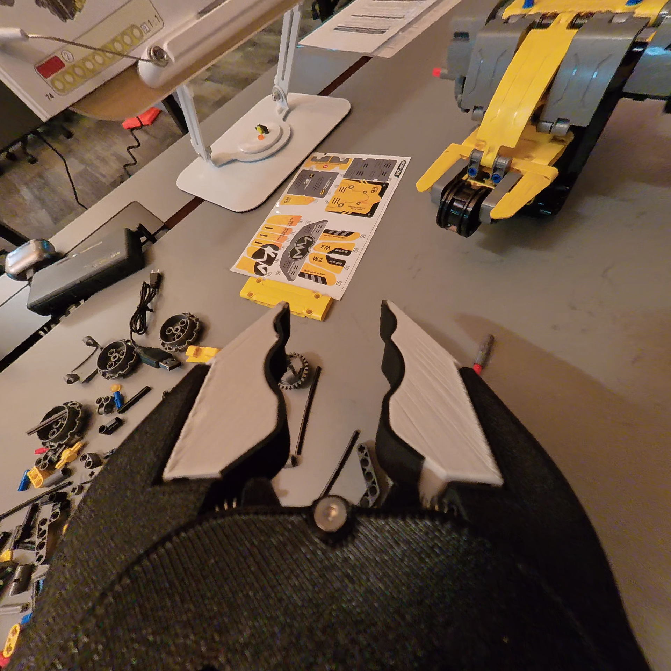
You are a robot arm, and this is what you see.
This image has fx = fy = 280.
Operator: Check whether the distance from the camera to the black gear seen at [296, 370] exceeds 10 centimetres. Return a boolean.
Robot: True
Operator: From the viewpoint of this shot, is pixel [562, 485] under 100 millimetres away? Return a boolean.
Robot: True
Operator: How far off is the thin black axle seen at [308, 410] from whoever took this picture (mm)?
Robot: 207
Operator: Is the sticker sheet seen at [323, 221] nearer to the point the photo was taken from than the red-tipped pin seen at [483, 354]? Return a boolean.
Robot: False
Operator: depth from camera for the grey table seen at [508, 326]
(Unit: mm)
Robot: 203
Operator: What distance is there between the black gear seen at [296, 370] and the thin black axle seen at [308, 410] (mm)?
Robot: 31
